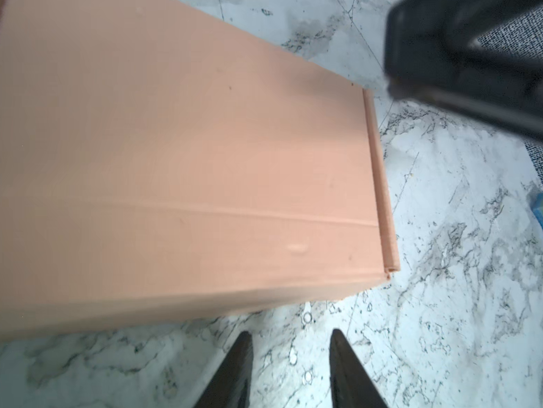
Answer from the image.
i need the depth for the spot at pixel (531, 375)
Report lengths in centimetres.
20.9
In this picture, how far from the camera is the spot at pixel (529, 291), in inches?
9.9
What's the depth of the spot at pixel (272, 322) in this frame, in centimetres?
11.6
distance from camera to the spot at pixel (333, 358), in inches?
3.3
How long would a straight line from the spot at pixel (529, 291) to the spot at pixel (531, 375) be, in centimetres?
8.9
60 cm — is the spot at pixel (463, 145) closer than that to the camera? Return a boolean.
True
